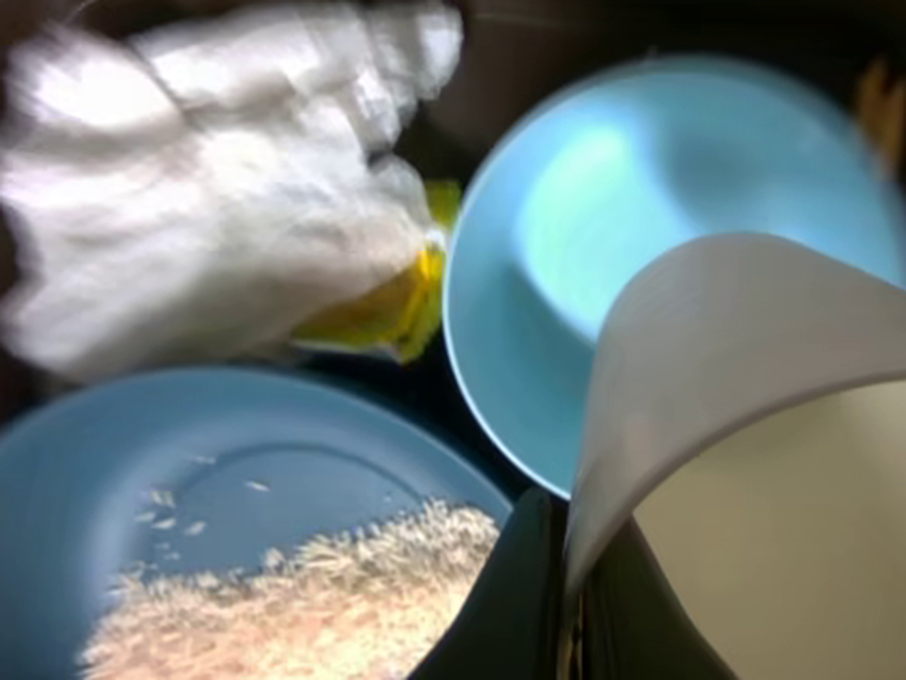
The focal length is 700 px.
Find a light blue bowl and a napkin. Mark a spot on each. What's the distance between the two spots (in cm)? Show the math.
Light blue bowl: pixel (670, 230), depth ≈ 19.7 cm
Napkin: pixel (200, 166), depth ≈ 19.4 cm
Offset across the image ≈ 13.3 cm
Depth offset = 19.7 − 19.4 = 0.3 cm
Distance = √(offset across the image² + depth offset²) = √(13.3² + 0.3²) = 13.3 cm
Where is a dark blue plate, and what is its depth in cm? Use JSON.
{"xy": [114, 488], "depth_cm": 23.2}
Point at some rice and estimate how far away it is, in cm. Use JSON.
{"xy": [286, 595], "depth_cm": 24.3}
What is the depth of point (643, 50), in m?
0.21
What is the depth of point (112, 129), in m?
0.20
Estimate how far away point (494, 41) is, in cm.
21.3
